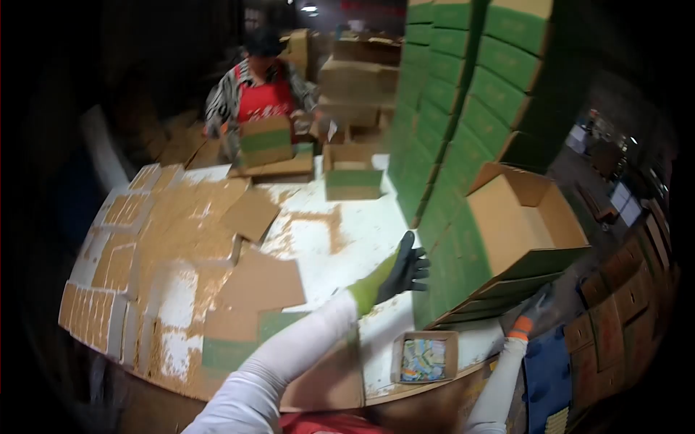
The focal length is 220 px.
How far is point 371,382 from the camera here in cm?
52.2

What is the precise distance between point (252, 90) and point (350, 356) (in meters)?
1.251

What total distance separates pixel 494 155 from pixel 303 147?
3.429 feet

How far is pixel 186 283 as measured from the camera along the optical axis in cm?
67.5

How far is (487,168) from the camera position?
14.09 inches

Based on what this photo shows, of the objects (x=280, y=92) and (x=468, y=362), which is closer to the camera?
(x=468, y=362)

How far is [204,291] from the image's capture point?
667 millimetres

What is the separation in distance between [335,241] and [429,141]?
52.3 cm

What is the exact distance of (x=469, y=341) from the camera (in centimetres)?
59.4

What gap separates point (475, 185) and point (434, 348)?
49.0 centimetres

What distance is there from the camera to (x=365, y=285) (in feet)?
1.107

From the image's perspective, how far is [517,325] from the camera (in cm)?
32.6

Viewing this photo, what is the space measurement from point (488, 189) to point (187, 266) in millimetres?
1007

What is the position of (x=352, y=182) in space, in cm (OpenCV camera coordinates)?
(1.7, -12.3, 98.3)

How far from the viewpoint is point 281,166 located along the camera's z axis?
1.064m

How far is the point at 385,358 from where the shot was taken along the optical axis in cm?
57.1

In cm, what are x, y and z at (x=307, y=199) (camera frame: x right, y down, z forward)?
(-19.3, -5.2, 104.4)

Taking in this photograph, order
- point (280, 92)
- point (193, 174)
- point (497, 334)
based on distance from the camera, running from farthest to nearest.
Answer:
point (193, 174) > point (280, 92) > point (497, 334)

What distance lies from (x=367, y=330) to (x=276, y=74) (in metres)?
1.251

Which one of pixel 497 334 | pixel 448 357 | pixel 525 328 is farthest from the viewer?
pixel 497 334

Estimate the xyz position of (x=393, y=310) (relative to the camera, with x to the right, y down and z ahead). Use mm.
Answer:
(152, 343, 698)

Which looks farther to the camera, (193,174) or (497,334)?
(193,174)

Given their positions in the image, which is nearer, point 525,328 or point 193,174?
point 525,328
